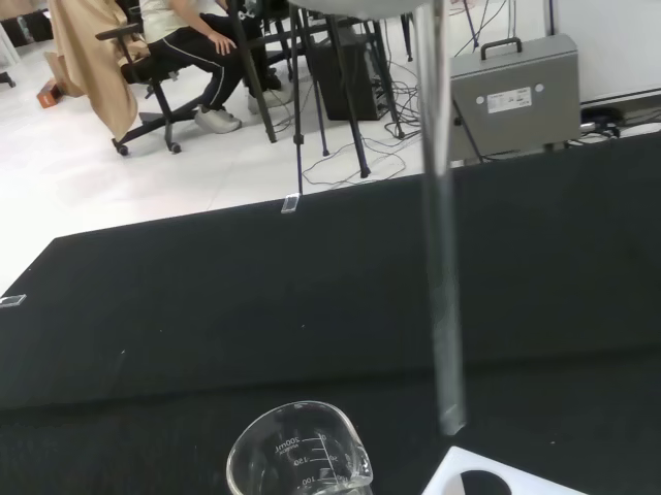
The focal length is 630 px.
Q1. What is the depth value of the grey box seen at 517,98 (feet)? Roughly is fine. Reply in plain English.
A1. The camera is 7 feet from the grey box seen at 517,98.

